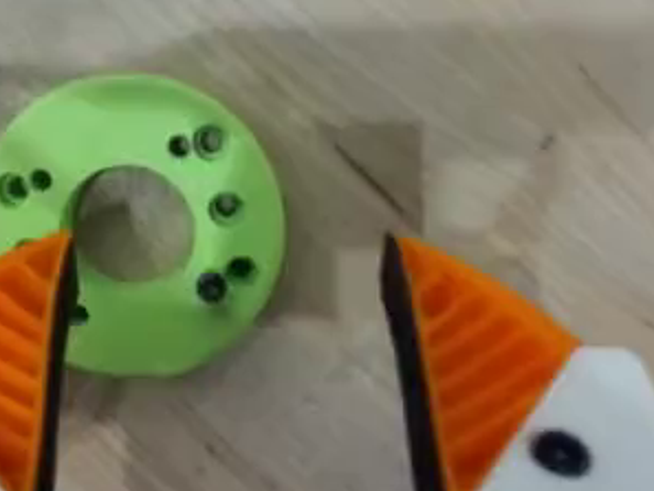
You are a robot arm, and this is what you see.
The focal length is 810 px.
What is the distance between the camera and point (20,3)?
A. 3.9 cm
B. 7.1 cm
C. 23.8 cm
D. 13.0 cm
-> C
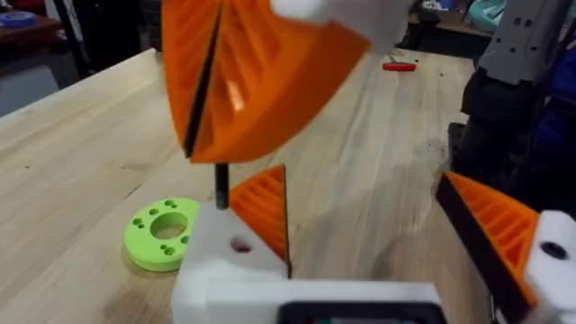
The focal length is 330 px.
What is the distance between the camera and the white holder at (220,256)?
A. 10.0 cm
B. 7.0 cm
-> A
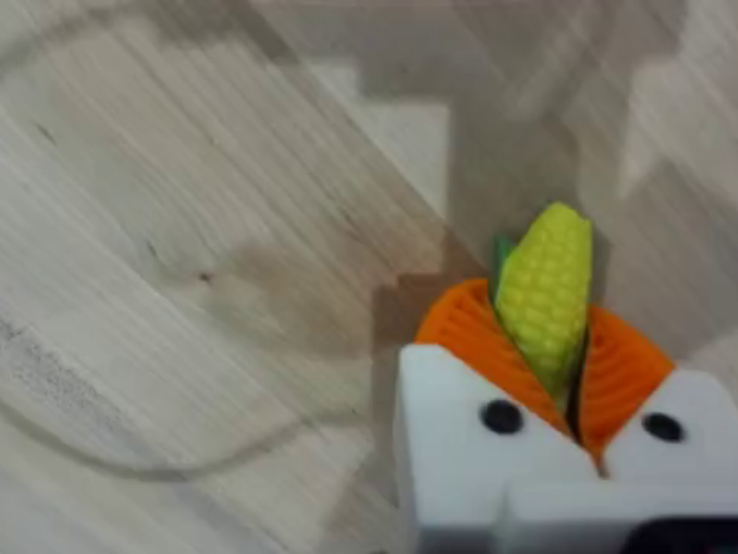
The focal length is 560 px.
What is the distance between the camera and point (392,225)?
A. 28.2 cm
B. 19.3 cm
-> B
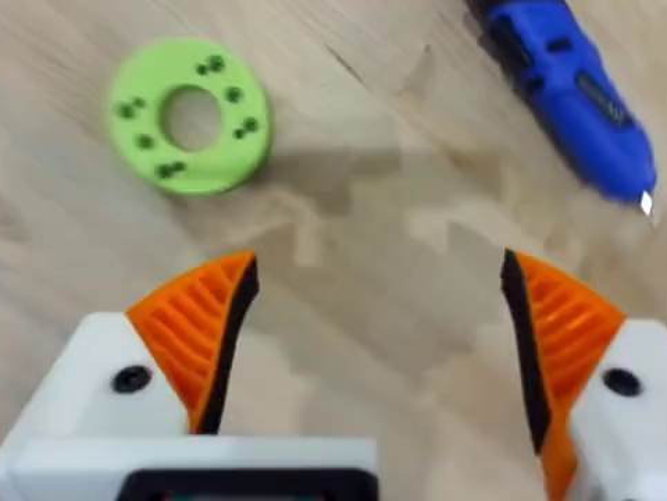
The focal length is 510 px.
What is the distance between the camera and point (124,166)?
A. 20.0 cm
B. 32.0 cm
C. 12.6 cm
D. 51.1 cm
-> B
